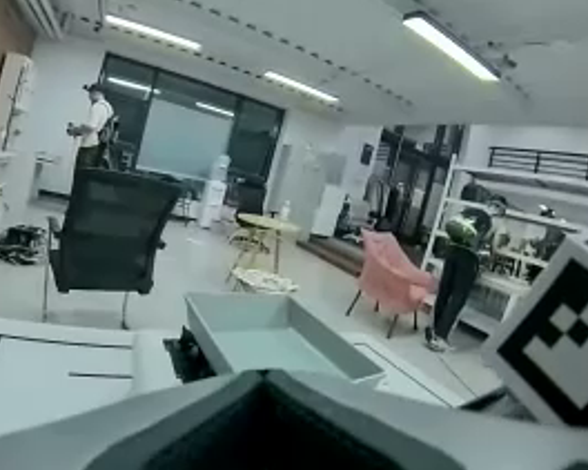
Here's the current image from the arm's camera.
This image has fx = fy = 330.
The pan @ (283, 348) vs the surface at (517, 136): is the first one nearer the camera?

Yes

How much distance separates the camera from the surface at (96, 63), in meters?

~4.098 meters

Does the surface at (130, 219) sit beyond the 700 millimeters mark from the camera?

Yes

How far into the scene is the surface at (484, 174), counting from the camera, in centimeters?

~366.1 centimeters

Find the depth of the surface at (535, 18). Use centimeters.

~215.9 centimeters

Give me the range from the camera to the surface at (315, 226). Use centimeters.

~539.3 centimeters

